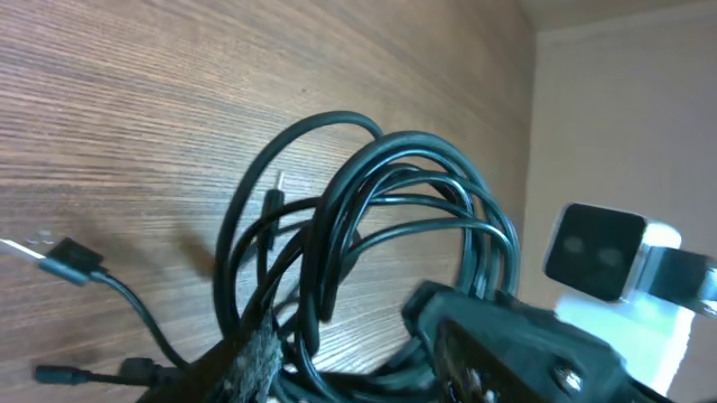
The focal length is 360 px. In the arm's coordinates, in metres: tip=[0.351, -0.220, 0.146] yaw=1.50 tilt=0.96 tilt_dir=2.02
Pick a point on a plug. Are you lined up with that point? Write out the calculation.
Plug: pixel (72, 263)
Where the gripper would land if lowered straight down: (129, 255)
Error right in the picture ≈ -0.026 m
Error up in the picture ≈ -0.001 m
Picture right, in the arm's axes = (cos(yaw), sin(yaw)) = (cos(1.50), sin(1.50)) = (0.071, 0.997)
Picture up, in the arm's axes = (-sin(yaw), cos(yaw)) = (-0.997, 0.071)
Move = error right · picture right + error up · picture up = -0.026 · (0.071, 0.997) + (-0.001) · (-0.997, 0.071) = (-0.001, -0.026) m
New position = tip + move = (0.351, -0.220) + (-0.001, -0.026) = (0.350, -0.246) m
Length of the move = √((-0.001)² + (-0.026)²) = 0.026 m
Lined up (within 0.02 m)? 0.026 ≥ 0.02, so no
